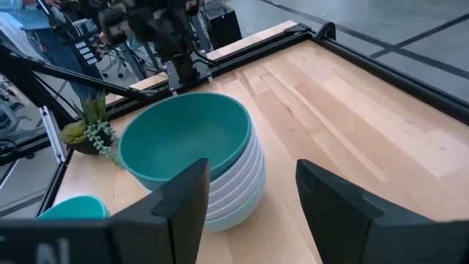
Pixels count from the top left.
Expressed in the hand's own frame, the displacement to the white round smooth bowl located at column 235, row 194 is 0.4 inches left, 3.5 inches down and 4.3 inches forward.
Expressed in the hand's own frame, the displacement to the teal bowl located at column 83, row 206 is 9.6 inches left, 7.1 inches down and 8.0 inches forward.
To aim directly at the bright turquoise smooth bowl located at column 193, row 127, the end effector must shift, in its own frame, down.
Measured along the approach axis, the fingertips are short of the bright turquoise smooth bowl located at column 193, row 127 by 8.2 inches.
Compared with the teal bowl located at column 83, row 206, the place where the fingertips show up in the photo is higher.
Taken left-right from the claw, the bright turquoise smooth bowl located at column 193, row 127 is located 2.6 inches left.
